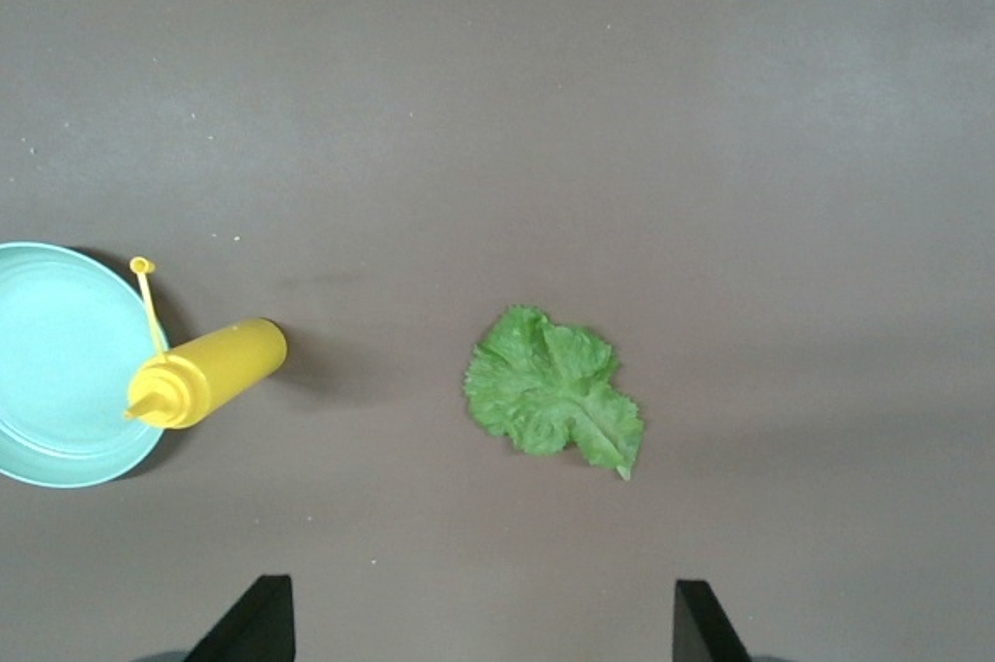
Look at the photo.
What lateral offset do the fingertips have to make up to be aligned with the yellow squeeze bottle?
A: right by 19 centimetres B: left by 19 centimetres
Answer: B
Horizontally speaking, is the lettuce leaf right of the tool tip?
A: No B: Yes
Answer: B
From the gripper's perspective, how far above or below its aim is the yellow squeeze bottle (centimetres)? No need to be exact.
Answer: Up by 2 centimetres
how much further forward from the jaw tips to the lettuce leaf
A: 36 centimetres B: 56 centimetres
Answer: A
